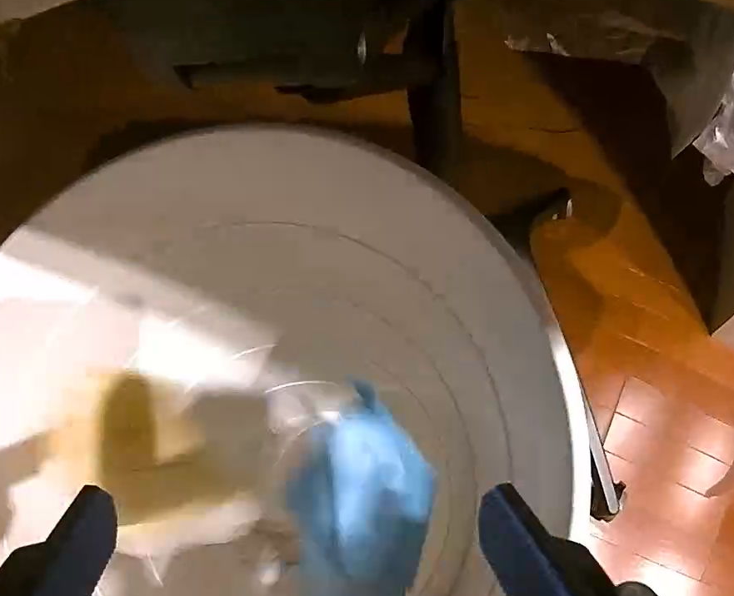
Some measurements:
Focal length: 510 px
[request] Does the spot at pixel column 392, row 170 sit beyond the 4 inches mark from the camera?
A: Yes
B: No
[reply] A
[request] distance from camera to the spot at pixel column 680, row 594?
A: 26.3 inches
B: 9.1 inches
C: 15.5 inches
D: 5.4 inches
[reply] A
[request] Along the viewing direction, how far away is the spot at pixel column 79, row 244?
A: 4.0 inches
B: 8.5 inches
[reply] B
